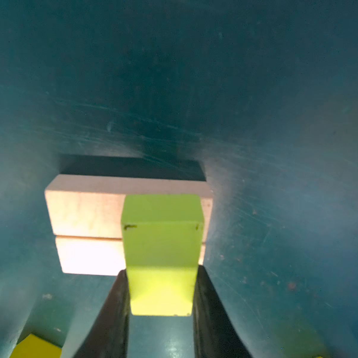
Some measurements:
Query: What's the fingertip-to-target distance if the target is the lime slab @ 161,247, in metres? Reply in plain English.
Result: The straight-line distance between the gripper tips and the lime slab @ 161,247 is 0.031 m.
